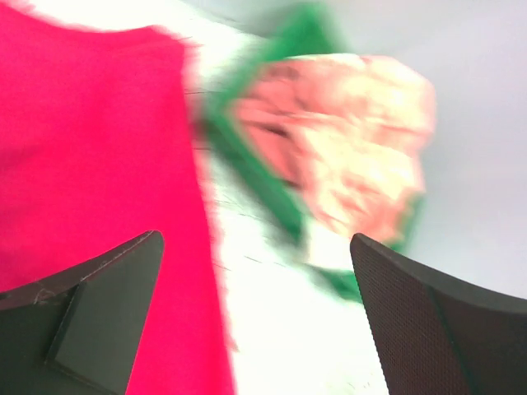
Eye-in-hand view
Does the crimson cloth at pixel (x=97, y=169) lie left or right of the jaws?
left

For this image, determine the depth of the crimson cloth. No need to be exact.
27 cm

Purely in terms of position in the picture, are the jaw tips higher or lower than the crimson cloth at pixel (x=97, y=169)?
lower

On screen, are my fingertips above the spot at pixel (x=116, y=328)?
yes

